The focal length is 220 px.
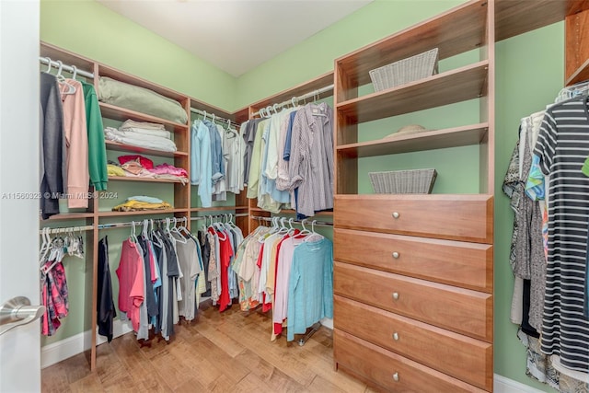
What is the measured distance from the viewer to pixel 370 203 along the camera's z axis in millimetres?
1356

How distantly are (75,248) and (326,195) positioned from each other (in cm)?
183

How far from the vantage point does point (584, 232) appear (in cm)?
88

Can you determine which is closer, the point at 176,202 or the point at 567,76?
the point at 567,76

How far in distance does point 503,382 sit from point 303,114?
7.11 ft

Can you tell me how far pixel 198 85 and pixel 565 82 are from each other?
293 centimetres

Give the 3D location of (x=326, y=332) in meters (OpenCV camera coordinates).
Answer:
(0.28, 1.22, 2.00)

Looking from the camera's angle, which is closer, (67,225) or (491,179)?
(491,179)

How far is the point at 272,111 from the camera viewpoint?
230cm

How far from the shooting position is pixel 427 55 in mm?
1275

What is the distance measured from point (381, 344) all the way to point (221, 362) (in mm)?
1134

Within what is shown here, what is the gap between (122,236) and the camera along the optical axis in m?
1.98

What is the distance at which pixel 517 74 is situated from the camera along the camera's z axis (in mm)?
1326

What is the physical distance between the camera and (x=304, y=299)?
1717 millimetres

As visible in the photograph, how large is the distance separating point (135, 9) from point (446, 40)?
2.41 meters

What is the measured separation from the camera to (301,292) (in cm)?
169

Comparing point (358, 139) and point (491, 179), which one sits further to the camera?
point (358, 139)

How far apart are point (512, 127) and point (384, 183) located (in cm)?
80

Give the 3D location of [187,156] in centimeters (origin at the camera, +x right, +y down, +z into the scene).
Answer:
(-102, -39, 212)

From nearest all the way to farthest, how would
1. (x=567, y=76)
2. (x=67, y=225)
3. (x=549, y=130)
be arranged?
(x=549, y=130), (x=567, y=76), (x=67, y=225)

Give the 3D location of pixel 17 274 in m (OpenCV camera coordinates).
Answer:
(-0.60, 0.17, 0.48)

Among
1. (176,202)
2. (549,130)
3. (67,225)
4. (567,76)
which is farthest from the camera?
(176,202)

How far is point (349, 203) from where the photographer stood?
145cm
